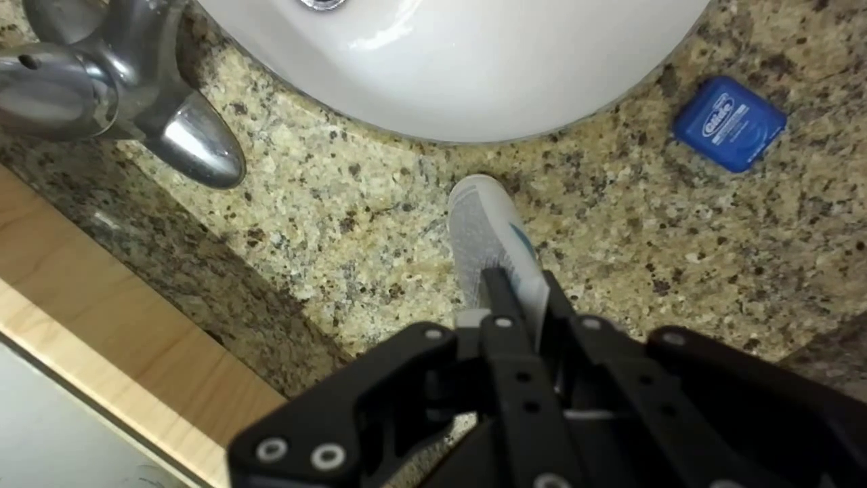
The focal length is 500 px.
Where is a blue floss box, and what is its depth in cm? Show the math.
Position in the image: (730, 124)
Edges: (690, 99), (766, 148)
Span in pixels = √((766 - 690)² + (148 - 99)²) = 90 px
Real span ≈ 5.2 cm
Distance from the camera = focal length × real span / span in pixels = 500 × 5.2 / 90 = 28.9 cm
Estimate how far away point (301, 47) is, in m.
0.308
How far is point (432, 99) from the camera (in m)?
0.312
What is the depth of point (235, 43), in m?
0.307
